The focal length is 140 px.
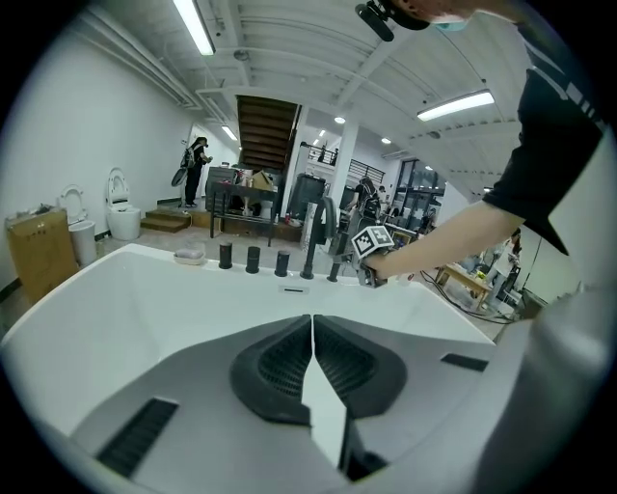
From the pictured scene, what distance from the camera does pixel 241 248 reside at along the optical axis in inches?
76.85

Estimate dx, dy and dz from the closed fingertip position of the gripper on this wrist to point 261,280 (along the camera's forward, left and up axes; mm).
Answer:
(360, 164, -60)

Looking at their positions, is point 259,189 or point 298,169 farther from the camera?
point 298,169

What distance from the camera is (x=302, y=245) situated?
249.4 cm

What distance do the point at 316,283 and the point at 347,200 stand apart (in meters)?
2.733

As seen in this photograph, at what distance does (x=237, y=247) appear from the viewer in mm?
1958

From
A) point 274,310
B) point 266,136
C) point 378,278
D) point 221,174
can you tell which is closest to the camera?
point 378,278

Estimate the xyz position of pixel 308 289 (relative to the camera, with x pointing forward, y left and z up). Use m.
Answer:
(0.511, 0.000, -0.156)

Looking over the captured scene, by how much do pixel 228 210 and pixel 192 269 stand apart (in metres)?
2.296

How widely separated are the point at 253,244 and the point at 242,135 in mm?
2903

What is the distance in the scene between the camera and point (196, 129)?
8.370 feet

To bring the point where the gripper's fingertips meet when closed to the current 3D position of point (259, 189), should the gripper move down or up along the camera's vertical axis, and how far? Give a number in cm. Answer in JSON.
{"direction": "up", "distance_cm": 86.3}

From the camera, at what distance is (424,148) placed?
2448mm

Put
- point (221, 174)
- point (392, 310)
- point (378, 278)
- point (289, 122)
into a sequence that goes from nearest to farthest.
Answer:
point (378, 278) < point (392, 310) < point (221, 174) < point (289, 122)

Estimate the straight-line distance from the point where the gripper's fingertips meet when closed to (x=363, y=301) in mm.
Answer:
554

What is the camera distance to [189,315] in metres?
0.404

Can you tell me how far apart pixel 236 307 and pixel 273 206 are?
70.52 inches

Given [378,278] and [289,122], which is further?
[289,122]

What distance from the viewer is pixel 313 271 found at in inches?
71.81

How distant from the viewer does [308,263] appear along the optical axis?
526mm

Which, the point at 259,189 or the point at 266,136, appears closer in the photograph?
the point at 259,189

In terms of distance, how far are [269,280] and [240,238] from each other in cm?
207.1

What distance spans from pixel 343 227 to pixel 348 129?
1.944m

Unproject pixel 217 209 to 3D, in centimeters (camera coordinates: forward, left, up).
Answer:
(242.7, 170.0, 69.2)

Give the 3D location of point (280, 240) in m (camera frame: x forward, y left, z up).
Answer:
(2.606, 0.509, 0.108)

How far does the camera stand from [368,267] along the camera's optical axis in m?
0.397

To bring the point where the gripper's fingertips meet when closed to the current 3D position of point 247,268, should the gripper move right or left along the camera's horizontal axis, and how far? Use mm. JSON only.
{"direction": "left", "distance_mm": 216}
